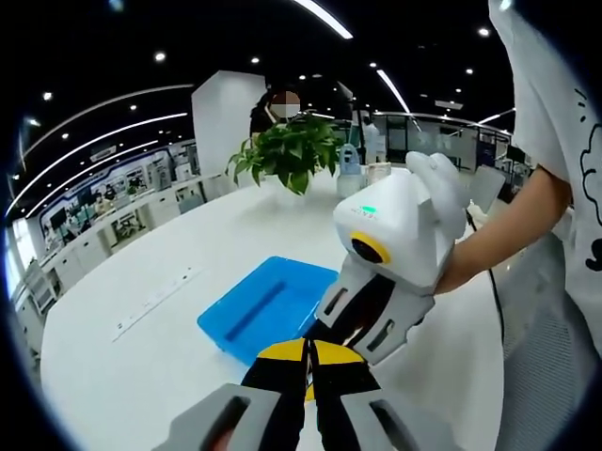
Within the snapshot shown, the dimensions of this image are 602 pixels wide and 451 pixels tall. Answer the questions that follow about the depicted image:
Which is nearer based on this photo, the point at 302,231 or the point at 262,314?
the point at 262,314

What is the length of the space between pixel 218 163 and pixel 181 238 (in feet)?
8.71

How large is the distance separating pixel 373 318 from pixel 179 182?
10.565ft

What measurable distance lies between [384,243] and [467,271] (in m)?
0.12

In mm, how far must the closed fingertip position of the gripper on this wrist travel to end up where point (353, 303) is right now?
45

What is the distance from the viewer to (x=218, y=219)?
679mm

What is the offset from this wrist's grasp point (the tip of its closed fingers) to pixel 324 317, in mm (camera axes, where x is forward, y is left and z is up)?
(42, -7, -5)

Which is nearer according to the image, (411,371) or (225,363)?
(411,371)

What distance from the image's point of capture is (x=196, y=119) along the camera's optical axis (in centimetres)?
248.1

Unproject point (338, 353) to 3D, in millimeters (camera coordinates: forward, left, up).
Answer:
(90, -14, -58)

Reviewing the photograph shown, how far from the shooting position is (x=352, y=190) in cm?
70.2

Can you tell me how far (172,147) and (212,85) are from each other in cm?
230.6

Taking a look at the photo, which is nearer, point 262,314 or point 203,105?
point 262,314

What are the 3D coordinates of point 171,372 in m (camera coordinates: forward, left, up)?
(0.178, 0.194, -0.182)

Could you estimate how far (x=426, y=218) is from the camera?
95 millimetres

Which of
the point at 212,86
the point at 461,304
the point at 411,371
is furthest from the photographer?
the point at 212,86

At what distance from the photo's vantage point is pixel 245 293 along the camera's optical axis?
27.4 cm

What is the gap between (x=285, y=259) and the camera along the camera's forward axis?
12.37 inches

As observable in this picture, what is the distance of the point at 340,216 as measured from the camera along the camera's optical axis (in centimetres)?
11.7

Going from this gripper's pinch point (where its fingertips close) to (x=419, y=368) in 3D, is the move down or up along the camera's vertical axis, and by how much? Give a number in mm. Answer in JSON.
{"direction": "down", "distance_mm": 92}

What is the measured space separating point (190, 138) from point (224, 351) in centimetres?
496.7

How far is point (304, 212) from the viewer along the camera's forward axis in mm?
639

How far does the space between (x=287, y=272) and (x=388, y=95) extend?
5.63 metres

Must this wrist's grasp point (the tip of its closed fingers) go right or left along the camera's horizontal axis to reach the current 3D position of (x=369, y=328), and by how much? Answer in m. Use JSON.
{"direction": "right", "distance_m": 0.040}

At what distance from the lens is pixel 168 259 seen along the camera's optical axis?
0.45 meters

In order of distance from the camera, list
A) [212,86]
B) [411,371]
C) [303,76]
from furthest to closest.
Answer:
1. [303,76]
2. [212,86]
3. [411,371]

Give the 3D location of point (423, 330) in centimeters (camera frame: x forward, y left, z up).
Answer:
(22.0, -15.3, -12.1)
